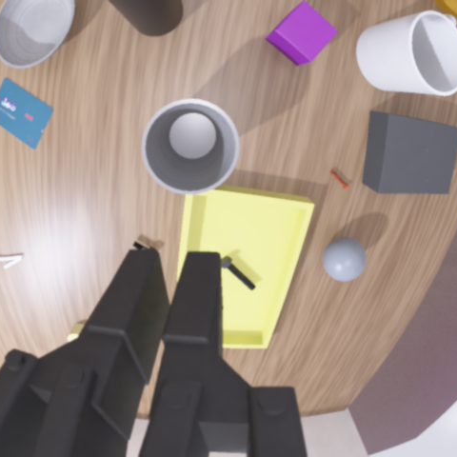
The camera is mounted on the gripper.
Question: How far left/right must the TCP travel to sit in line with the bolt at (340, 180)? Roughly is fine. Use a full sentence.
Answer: With respect to the gripper tips, the lateral displacement of the bolt at (340, 180) is 13cm right.

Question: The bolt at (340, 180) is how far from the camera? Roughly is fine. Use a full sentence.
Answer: Looking through the camera, the bolt at (340, 180) is about 32cm away.

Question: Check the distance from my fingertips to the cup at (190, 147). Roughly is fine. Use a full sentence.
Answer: The distance separating the cup at (190, 147) from the fingertips is 23cm.

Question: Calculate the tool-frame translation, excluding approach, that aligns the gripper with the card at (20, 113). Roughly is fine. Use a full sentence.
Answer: The alignment correction needed for the card at (20, 113) in the gripper's own frame is 24cm left and 5cm up.

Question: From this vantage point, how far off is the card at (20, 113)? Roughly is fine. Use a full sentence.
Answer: As far as I can tell, the card at (20, 113) is 24cm from the camera.

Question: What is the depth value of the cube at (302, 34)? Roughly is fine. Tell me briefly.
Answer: The camera depth at the cube at (302, 34) is 21cm.

